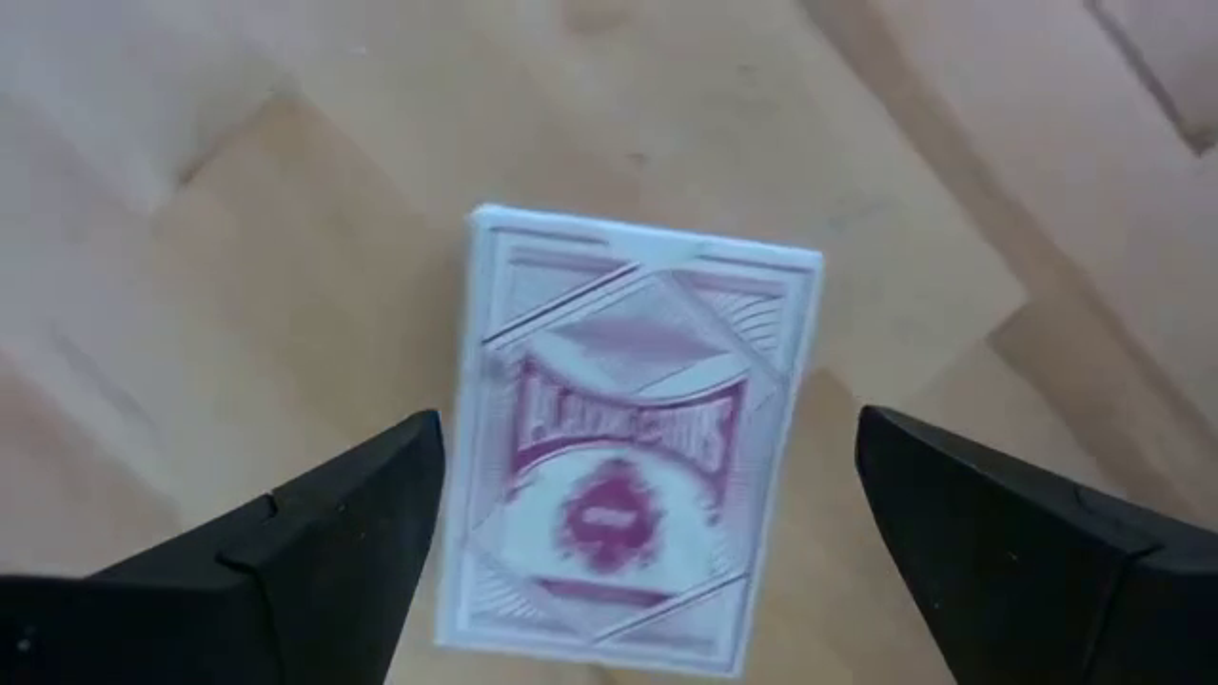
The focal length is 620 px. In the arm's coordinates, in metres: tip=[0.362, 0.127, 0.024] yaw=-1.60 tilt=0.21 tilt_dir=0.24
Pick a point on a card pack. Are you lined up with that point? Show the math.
Card pack: pixel (630, 448)
Going straight down, the gripper lands at: (664, 427)
Error right in the image ≈ -0.007 m
Error up in the image ≈ -0.004 m
Image right, in the arm's axes = (cos(yaw), sin(yaw)) = (cos(-1.60), sin(-1.60)) = (-0.029, -1.000)
Image up, in the arm's axes = (-sin(yaw), cos(yaw)) = (1.000, -0.029)
Move = error right * image right + error up * image up = -0.007 * (-0.029, -1.000) + (-0.004) * (1.000, -0.029) = (-0.004, 0.007) m
New position = tip + move = (0.362, 0.127) + (-0.004, 0.007) = (0.358, 0.134) m
Length of the move = sqrt((-0.004)^2 + 0.007^2) = 0.008 m
Lined up (within 0.02 m)? 0.008 < 0.02, so yes
